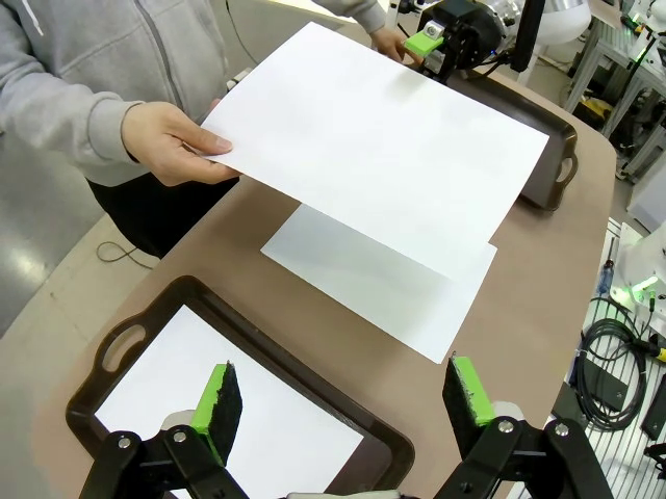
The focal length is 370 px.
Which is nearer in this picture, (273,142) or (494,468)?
(494,468)

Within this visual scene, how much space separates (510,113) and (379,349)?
1.938 feet

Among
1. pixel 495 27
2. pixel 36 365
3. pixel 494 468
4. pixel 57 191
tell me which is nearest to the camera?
pixel 494 468

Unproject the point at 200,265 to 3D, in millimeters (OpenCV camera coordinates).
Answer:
(-205, -3, 529)

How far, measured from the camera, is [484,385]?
1.549 feet

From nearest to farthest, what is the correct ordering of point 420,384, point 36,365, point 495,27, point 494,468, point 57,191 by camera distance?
1. point 494,468
2. point 495,27
3. point 420,384
4. point 36,365
5. point 57,191

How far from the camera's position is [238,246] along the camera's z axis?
54.5 cm

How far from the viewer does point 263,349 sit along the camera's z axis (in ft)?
1.55

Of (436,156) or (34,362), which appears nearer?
(436,156)

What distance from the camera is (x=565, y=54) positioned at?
2493mm

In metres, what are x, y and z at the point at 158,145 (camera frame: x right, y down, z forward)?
(-0.167, -0.113, 0.306)

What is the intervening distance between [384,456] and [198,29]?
66.4cm

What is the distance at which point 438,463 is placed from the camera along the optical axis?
0.42 m

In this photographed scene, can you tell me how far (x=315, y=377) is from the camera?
455 millimetres

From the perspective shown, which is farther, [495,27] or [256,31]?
[256,31]

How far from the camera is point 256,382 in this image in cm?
45.9

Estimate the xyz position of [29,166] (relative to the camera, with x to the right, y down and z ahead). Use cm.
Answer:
(-204.2, -66.4, 180.5)

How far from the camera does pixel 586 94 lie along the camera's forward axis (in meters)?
1.79

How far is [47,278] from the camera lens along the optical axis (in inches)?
58.45

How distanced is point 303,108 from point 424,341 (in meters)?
0.33

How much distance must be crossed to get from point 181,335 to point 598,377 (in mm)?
773

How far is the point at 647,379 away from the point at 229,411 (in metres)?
0.92

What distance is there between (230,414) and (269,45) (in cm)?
247.4
